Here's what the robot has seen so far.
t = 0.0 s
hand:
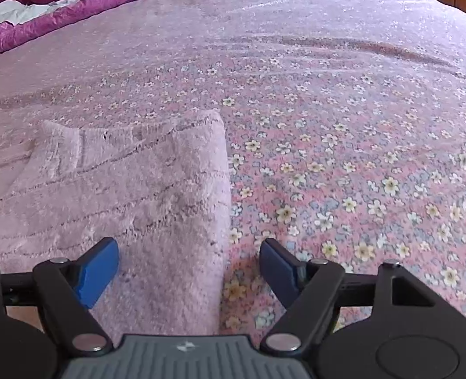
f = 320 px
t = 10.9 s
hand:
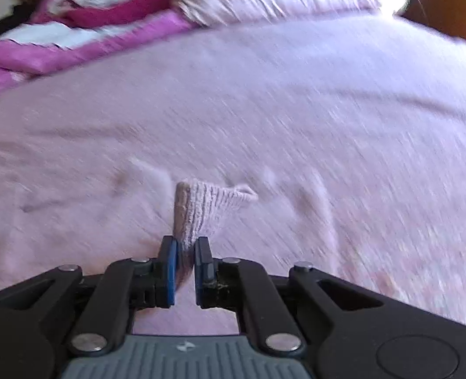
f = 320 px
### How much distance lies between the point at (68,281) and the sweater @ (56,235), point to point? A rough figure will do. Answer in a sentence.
Going straight from the point at (68,281) to the sweater @ (56,235) covers 22 cm.

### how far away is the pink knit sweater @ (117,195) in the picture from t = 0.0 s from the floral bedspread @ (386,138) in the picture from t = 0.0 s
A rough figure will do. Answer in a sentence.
The actual distance between the floral bedspread @ (386,138) in the picture from t = 0.0 s and the pink knit sweater @ (117,195) in the picture from t = 0.0 s is close to 20 cm.

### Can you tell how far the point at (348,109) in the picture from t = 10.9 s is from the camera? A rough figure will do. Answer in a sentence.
Relative to the camera, the point at (348,109) in the picture from t = 10.9 s sits at a depth of 40 cm.

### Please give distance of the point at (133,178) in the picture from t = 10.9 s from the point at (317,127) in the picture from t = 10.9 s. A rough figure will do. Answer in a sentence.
Measured in 3D, the distance from the point at (133,178) in the picture from t = 10.9 s to the point at (317,127) in the picture from t = 10.9 s is 22 cm.

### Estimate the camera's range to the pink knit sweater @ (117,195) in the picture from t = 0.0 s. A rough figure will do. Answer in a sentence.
In camera coordinates, the pink knit sweater @ (117,195) in the picture from t = 0.0 s has a depth of 20 cm.

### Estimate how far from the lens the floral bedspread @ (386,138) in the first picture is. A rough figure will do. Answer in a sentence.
Along the camera's viewing axis, the floral bedspread @ (386,138) in the first picture is 23 cm out.

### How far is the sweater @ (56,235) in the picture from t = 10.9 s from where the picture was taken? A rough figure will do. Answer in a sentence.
The distance between the lens and the sweater @ (56,235) in the picture from t = 10.9 s is 26 cm.

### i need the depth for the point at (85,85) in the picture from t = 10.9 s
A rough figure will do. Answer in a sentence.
Seen from the camera, the point at (85,85) in the picture from t = 10.9 s lies at a depth of 70 cm.

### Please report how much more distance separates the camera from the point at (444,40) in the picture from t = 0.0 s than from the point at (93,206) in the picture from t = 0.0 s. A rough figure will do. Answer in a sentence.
The point at (444,40) in the picture from t = 0.0 s is farther from the camera than the point at (93,206) in the picture from t = 0.0 s by 19 cm.

